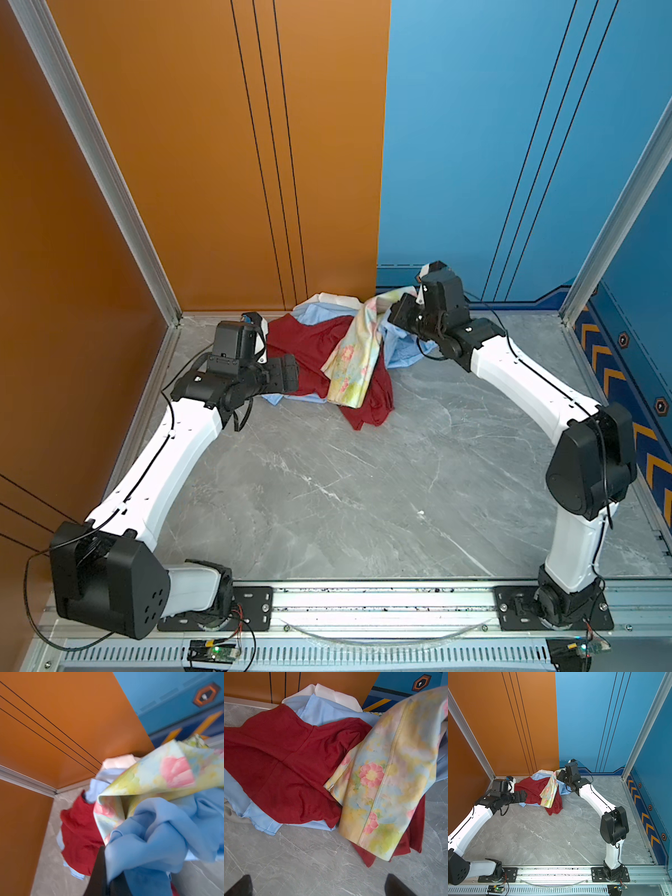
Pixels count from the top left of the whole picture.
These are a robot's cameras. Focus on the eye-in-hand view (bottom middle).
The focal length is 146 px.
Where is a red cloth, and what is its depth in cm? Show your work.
Pixel: (285, 762)
Opposite edges: (269, 816), (290, 708)
Span in the image = √((290 - 269)² + (816 - 708)²) = 110 px
Real span ≈ 20.5 cm
Depth = focal length × real span / span in the image = 146 × 20.5 / 110 = 27.2 cm
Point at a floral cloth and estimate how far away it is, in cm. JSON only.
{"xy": [386, 773], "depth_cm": 24.9}
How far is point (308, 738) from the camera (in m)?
0.300
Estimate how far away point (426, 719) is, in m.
0.209
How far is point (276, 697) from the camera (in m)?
0.417
